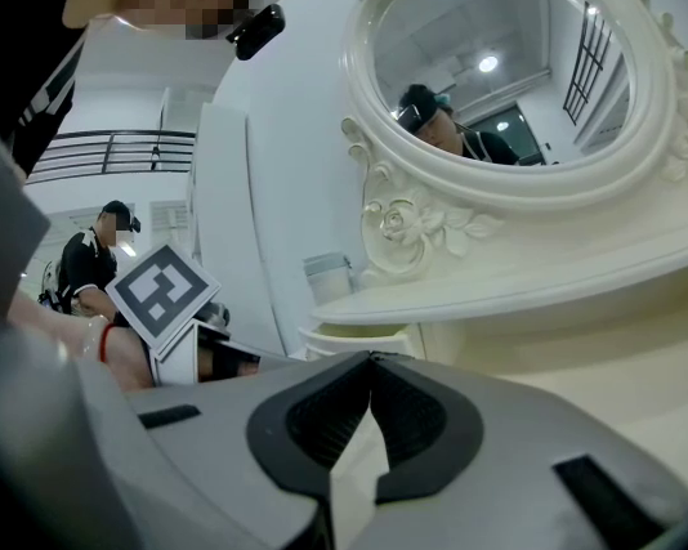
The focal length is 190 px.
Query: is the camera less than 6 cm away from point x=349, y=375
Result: no
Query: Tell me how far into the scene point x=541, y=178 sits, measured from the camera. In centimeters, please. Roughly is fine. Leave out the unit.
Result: 13
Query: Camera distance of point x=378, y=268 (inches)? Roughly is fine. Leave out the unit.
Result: 13
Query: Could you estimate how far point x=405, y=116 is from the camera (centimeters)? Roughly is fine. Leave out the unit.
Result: 24
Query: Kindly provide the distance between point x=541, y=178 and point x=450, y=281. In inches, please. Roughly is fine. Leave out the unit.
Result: 7
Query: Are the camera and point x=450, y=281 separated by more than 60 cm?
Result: no
